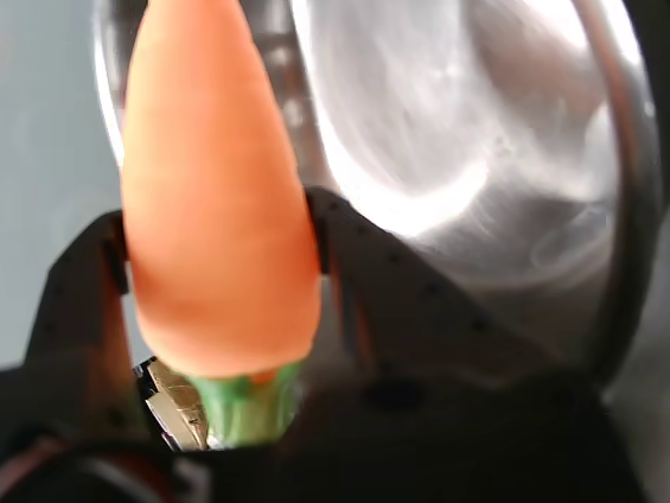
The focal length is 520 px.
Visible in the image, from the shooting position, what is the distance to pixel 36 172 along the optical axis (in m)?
0.38

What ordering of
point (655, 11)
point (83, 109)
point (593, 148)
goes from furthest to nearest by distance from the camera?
point (83, 109) > point (593, 148) > point (655, 11)

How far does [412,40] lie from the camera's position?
7.55 inches

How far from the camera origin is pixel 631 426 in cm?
19.4

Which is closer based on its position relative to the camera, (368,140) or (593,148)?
(593,148)

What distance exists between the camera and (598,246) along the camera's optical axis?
0.562ft

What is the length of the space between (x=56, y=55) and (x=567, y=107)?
1.264 ft

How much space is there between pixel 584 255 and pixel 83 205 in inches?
16.12

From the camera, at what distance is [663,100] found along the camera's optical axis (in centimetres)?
12.6

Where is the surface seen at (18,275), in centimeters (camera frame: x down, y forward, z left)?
(2.4, 39.9, 29.4)

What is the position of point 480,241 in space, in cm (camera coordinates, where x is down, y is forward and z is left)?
(-0.4, 21.1, -6.2)

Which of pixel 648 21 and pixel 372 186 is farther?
pixel 372 186

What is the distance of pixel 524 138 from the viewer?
0.18 metres

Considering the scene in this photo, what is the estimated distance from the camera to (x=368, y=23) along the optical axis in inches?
7.95

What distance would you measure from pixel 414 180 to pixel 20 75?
335mm

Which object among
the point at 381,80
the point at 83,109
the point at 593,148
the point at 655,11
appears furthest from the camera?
the point at 83,109

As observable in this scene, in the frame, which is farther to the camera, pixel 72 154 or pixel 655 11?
pixel 72 154

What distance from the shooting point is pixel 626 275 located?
16.4 cm

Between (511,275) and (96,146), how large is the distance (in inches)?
14.42

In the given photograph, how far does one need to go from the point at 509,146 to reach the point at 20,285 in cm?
42.8

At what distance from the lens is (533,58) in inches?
6.27

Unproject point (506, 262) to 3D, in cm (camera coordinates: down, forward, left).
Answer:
(0.5, 20.5, -7.2)
